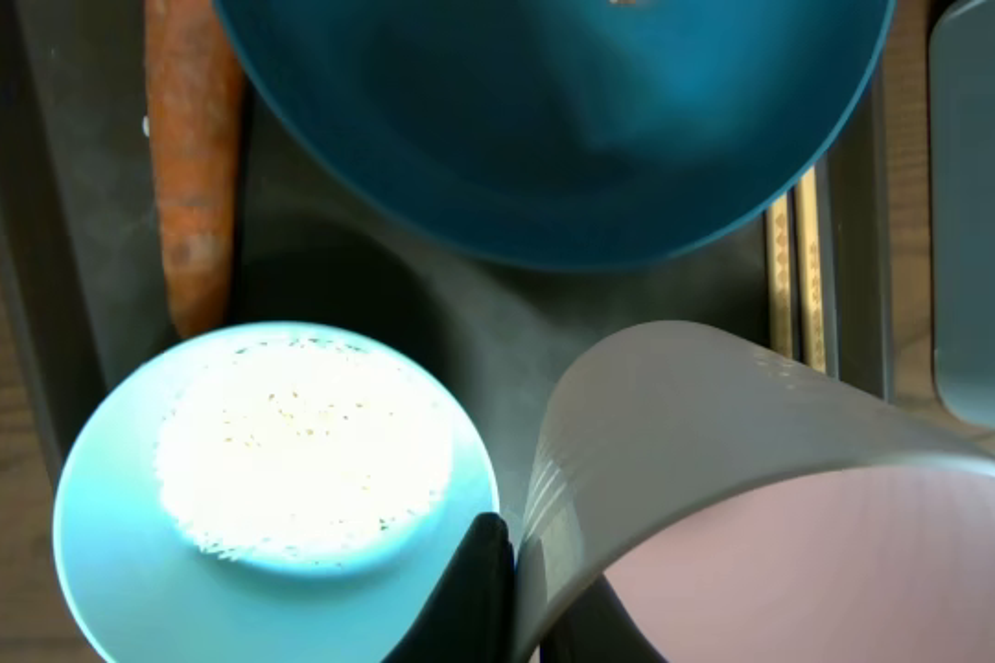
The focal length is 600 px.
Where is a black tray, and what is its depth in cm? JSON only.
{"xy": [491, 323], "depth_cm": 21.8}
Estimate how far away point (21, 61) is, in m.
0.182
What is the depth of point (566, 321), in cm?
22.3
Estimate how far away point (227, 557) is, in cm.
20.5
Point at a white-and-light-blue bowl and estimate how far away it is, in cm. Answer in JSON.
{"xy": [168, 604], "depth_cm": 18.4}
